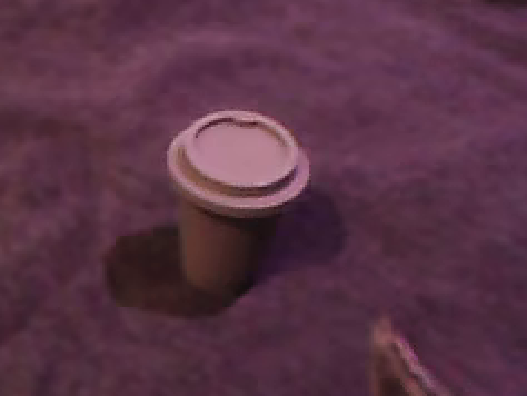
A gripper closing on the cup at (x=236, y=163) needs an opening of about 3.1 centimeters.
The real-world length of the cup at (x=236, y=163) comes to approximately 4.5 centimeters.
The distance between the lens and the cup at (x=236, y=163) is 25.1 centimeters.
